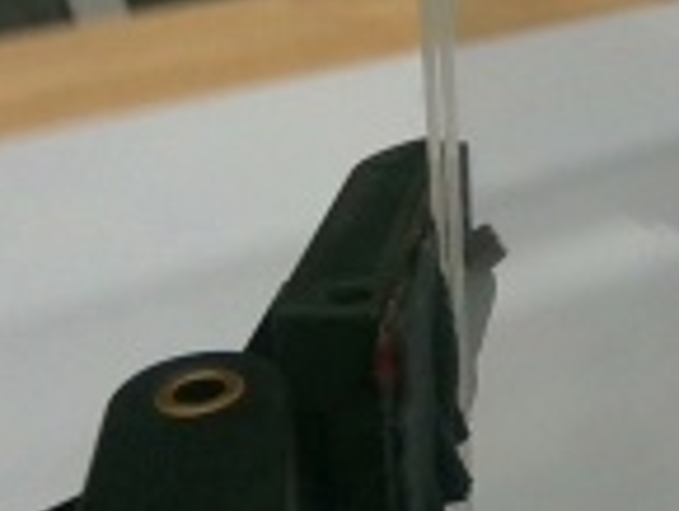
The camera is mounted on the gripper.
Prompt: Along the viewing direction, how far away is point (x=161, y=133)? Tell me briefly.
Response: It's roughly 0.325 m from the lens.

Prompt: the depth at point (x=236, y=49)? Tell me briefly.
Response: 0.383 m or so.

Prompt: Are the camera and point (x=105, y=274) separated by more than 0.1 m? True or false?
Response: true

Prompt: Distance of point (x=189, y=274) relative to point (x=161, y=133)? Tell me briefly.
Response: They're about 0.060 m apart.

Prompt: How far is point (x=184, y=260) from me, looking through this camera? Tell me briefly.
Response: 0.288 m, roughly.

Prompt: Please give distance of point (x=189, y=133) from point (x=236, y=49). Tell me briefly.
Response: Straight line: 0.070 m.

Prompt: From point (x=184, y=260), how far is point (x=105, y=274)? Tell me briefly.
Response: About 0.020 m apart.

